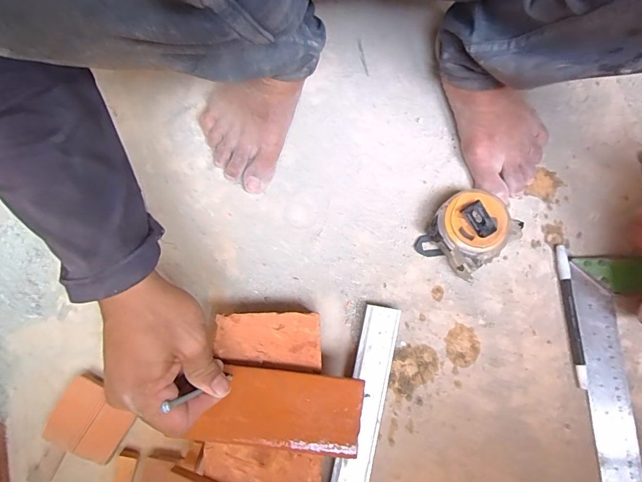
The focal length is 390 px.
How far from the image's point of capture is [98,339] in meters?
0.394

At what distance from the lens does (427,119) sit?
455mm

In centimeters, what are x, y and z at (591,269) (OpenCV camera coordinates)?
(28.1, 3.0, 40.4)

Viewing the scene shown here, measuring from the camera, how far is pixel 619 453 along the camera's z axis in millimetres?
369

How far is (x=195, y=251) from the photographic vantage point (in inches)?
16.34

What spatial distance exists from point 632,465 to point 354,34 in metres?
0.540

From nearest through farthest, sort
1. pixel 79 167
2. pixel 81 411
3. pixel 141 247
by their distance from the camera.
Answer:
1. pixel 79 167
2. pixel 141 247
3. pixel 81 411

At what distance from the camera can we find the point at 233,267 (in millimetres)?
414

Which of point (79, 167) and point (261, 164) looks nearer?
point (79, 167)

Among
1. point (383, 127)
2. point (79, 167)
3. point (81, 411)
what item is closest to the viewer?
point (79, 167)

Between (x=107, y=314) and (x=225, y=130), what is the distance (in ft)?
0.771

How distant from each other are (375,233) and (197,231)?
191 millimetres

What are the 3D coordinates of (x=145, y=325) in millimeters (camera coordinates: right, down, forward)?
(-117, 56, 260)

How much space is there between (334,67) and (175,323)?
0.349 m

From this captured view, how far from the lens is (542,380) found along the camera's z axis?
0.388 metres

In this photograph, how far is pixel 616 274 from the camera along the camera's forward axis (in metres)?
0.405

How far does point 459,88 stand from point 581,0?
167mm

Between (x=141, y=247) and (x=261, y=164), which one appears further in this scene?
(x=261, y=164)

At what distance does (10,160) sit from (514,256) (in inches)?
17.20

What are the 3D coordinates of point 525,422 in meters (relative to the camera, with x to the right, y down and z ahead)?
(0.201, 0.178, 0.381)

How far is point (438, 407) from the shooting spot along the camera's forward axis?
384 mm

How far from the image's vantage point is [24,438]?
1.223 feet
